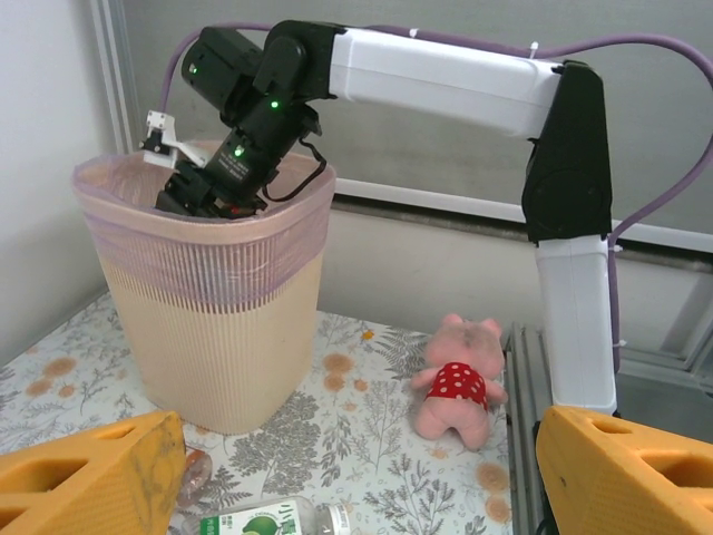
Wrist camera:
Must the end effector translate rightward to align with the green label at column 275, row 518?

No.

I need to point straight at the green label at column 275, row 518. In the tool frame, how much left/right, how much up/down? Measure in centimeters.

7.8 cm left / 32.7 cm down.

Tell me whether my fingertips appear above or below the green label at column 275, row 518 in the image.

Above.

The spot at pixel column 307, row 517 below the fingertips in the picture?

Yes.

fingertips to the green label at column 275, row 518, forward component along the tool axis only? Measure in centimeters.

About 20.5 cm.

